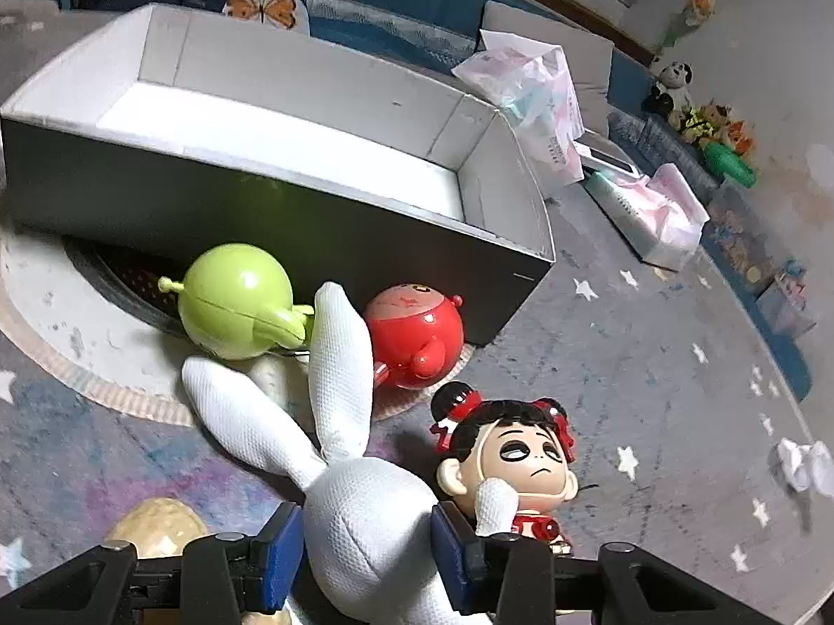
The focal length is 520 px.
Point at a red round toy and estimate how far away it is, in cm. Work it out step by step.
Pixel: (414, 338)
Edge pixels: (412, 285), (417, 390)
Apparent size = √((417 − 412)² + (390 − 285)²) = 105 px
Physical size ≈ 4.7 cm
Distance from the camera = focal length × physical size ÷ apparent size = 520 × 4.7 ÷ 105 = 23.3 cm
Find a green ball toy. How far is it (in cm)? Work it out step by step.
Pixel: (235, 300)
Edge pixels: (205, 250), (269, 353)
Apparent size = √((269 − 205)² + (353 − 250)²) = 121 px
Physical size ≈ 5.0 cm
Distance from the camera = focal length × physical size ÷ apparent size = 520 × 5.0 ÷ 121 = 21.5 cm
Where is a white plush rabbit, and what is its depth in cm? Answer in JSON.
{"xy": [365, 528], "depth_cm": 15.1}
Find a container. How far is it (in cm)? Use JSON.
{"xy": [266, 205], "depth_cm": 21.5}
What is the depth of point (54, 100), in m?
0.213
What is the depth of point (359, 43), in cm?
142.4
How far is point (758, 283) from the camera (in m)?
1.493
